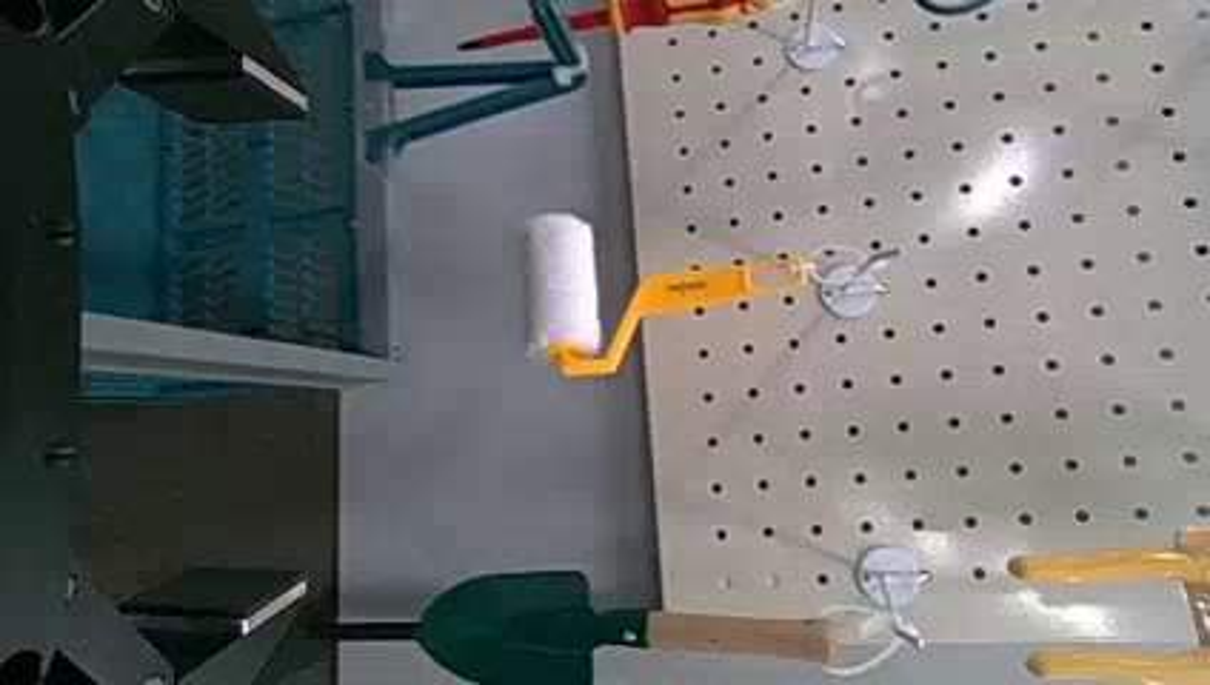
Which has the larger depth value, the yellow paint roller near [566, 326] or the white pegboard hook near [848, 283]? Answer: The white pegboard hook is the farther one.
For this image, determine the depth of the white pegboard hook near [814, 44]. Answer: It's 42.3 cm away.
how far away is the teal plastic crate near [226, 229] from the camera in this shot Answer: It's 35.2 cm away.
